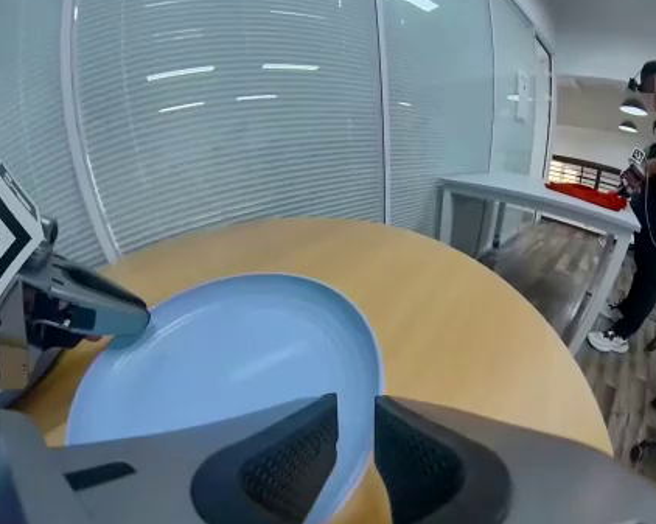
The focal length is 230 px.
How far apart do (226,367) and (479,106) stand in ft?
6.341

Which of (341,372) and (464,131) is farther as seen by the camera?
(464,131)

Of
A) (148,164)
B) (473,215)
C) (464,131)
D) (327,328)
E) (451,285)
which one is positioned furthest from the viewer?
(473,215)

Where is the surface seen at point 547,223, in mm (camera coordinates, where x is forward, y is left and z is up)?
(2647, -3231, 634)

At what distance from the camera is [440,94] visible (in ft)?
3.510

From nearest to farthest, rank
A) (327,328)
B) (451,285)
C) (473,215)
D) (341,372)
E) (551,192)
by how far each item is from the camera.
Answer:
(341,372) < (327,328) < (451,285) < (551,192) < (473,215)

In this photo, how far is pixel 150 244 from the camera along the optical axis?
0.675 meters

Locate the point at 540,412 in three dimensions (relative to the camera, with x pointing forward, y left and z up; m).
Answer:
(0.119, -0.163, -0.116)

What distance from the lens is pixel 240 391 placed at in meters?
0.153

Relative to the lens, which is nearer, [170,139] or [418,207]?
[170,139]

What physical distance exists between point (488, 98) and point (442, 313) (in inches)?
75.63

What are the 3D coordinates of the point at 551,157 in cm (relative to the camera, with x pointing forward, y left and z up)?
(239.0, -312.1, 155.5)

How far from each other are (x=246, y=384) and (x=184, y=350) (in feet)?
0.233

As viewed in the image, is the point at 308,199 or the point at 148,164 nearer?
the point at 148,164

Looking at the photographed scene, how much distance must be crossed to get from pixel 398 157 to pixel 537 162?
8.310ft

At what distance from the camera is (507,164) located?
1698mm

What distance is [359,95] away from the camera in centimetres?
87.2

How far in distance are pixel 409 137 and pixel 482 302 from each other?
1.078 meters

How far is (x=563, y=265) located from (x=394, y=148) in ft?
6.958

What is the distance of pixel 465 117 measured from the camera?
123.0 cm

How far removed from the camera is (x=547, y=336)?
182 millimetres

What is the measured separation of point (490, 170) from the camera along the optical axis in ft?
5.141

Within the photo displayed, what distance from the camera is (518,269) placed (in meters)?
1.674
